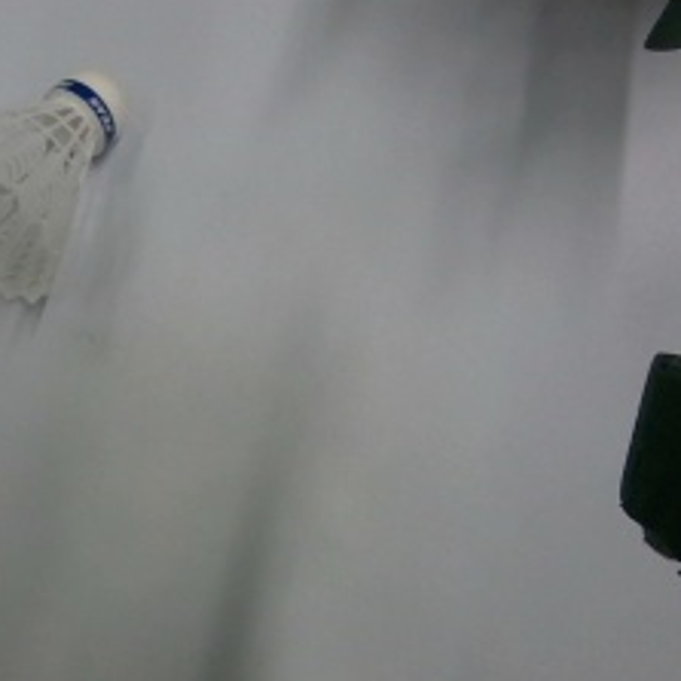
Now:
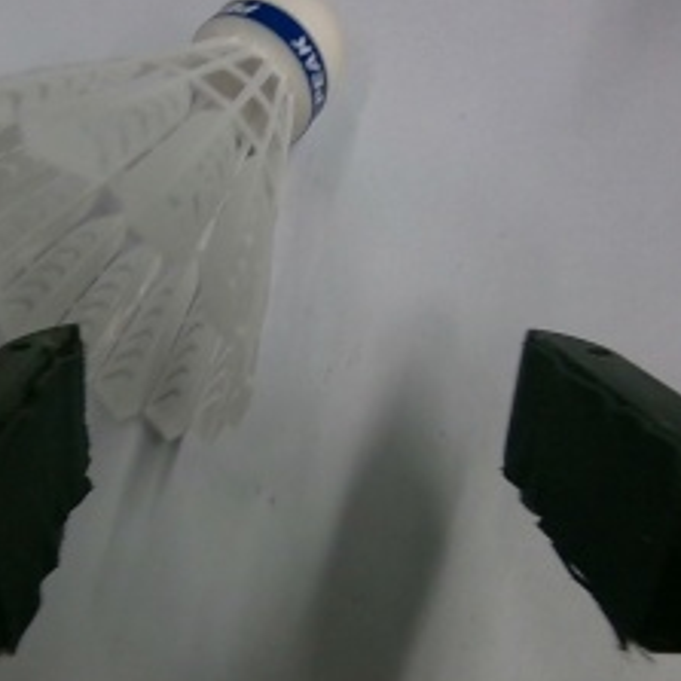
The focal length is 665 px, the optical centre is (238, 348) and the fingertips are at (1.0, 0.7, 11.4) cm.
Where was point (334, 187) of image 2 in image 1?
[131, 176]
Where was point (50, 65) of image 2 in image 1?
out of view
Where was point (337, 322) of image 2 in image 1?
[130, 245]
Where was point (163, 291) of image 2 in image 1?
[31, 234]
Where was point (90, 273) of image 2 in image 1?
out of view
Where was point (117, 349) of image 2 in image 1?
[8, 265]
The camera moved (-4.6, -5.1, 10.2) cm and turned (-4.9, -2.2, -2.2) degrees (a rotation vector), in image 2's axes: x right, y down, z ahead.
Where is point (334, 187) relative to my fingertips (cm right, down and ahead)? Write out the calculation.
In image 1: (131, 176)
Lens distortion: small
With the camera's turn undone = (131, 176) rotated by (4.9, 2.2, 2.2) degrees = (162, 111)
Parallax in x = 162 - 334 = -172 px
Pixels from centre = 162 - 238 = -76 px
Depth = (focal length · move right - pixels from centre · move ahead) / parallax = (665 · (-4.6) - (-76) · 10.2) / (-172) = (-3059 - (-775.2)) / (-172) = -2283.8 / (-172) = 13.3 cm
Right of the camera = (x - centre x) · depth / focal length = (334 - 238) · 13.3 / 665 = 1.9 cm
Down from the camera = (y - centre y) · depth / focal length = (187 - 348) · 13.3 / 665 = -3.2 cm
From the fingertips = (right, down, depth) - fingertips = (1.9, -3.2, 13.3) - (1.0, 0.7, 11.4) = (0.9, -3.9, 1.9) cm
Between the fingers? no
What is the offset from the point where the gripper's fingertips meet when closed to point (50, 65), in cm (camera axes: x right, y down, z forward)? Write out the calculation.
In image 1: out of view, so can't triangulate
Estimated depth ≈ 13.8 cm
Right of the camera = (x - centre x) · depth / focal length = (50 - 238) · 13.8 / 665 = -3.9 cm
Down from the camera = (y - centre y) · depth / focal length = (65 - 348) · 13.8 / 665 = -5.9 cm
From the fingertips = (right, down, depth) - fingertips = (-3.9, -5.9, 13.8) - (1.0, 0.7, 11.4) = (-4.9, -6.6, 2.4) cm
Between the fingers? no
